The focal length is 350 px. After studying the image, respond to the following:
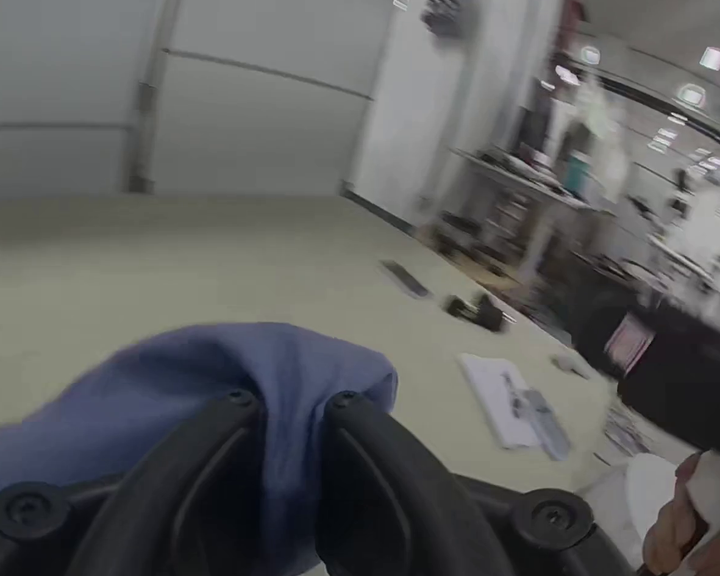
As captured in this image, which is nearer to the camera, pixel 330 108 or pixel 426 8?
pixel 330 108

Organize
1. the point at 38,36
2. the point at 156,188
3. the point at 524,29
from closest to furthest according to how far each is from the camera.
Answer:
the point at 38,36 → the point at 156,188 → the point at 524,29

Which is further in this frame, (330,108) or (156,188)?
(330,108)

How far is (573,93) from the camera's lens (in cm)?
231.9

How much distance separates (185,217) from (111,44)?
2.450 feet

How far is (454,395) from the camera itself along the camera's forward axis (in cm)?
59.4

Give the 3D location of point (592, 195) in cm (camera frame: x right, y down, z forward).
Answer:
(150.1, -50.3, 186.5)

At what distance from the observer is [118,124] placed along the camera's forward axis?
94.7 centimetres

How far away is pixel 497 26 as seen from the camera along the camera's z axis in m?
1.800

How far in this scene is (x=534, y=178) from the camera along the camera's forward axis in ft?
5.123

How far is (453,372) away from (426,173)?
1.947 m

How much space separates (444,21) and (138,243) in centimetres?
230.0

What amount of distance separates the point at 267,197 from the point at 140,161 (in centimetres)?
55.2

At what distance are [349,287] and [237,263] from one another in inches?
10.06

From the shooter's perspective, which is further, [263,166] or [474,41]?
[474,41]

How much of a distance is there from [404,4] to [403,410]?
280.6 centimetres

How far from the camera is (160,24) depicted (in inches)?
32.70

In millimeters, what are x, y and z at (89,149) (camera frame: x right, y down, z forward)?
(-975, -481, 919)

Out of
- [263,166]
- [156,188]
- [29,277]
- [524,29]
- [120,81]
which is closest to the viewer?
[29,277]

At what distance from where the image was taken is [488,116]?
211.9 cm

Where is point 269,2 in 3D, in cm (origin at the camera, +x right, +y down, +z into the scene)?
(-32.3, -115.1, 104.0)

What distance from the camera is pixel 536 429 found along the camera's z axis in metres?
0.572

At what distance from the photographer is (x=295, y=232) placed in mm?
945
